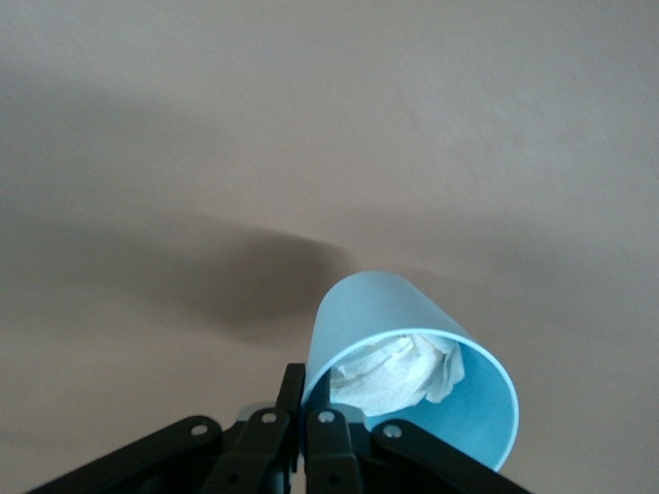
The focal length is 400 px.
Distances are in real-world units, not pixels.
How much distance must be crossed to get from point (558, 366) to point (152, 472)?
29.4 centimetres

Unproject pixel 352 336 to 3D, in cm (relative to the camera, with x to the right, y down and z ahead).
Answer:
(0.7, 2.9, 13.6)

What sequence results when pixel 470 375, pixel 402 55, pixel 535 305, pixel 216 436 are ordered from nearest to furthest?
pixel 216 436 < pixel 470 375 < pixel 402 55 < pixel 535 305

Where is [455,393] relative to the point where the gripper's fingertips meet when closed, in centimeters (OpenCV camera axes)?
(6.2, -0.2, 0.3)

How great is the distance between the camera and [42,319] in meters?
0.256

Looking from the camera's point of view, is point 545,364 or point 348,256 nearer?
point 348,256

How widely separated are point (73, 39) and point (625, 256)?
0.363 m

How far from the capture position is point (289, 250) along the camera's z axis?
0.254 m

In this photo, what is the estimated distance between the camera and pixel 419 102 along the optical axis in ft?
0.760

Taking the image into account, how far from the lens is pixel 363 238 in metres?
0.255

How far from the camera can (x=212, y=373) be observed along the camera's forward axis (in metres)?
0.277

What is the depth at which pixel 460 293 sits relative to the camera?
27.2 centimetres

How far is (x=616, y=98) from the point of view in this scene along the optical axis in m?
0.239

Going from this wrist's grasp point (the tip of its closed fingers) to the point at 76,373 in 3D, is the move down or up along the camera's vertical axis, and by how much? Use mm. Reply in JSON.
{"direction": "down", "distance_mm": 21}

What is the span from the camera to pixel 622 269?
27.5 centimetres

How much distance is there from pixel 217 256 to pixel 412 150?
0.137 m

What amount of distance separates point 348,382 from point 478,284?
0.142 m

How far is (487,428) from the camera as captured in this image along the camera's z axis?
14.5 centimetres

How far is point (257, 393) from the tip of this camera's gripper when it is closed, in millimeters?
134

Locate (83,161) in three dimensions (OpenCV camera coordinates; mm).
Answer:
(-143, -52, 228)

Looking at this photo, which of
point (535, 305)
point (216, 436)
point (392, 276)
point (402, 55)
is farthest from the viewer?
point (535, 305)

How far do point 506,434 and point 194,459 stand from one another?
0.102 meters

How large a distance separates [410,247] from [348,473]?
185mm

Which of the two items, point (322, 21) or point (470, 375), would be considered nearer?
point (470, 375)

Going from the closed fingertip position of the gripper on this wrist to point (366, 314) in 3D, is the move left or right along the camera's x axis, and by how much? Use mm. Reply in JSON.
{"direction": "right", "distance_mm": 23}

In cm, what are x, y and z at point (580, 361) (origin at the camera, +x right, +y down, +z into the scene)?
(18.5, 8.3, 29.6)

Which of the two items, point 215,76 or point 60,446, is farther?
point 60,446
